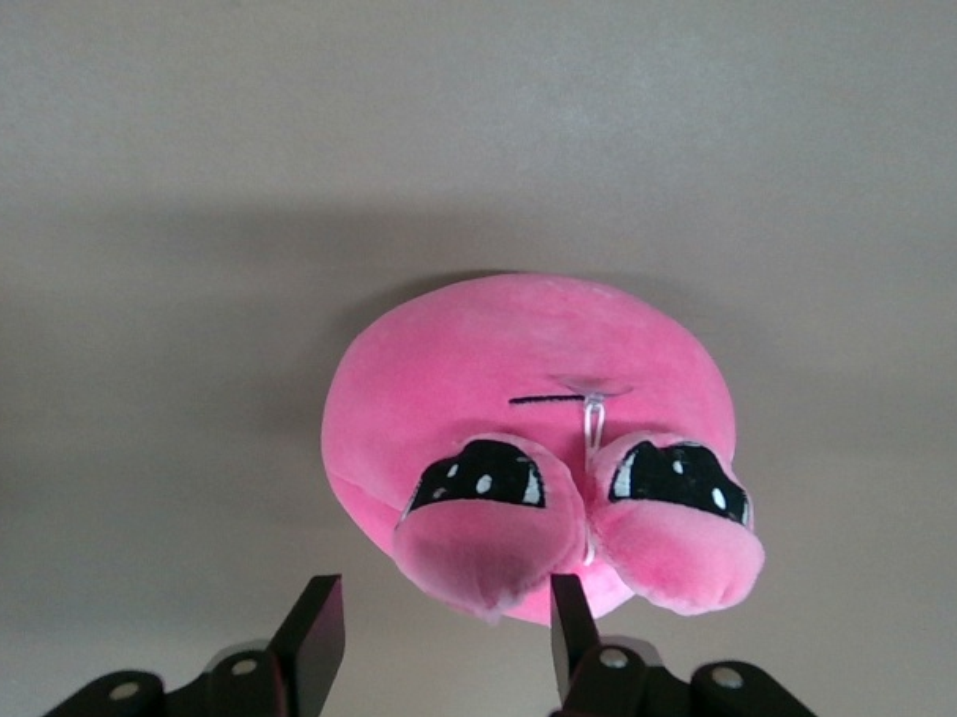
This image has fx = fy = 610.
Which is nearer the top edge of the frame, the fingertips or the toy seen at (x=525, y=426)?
the toy seen at (x=525, y=426)
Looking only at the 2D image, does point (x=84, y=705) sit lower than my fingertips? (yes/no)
yes
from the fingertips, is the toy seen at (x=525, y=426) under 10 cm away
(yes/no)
yes
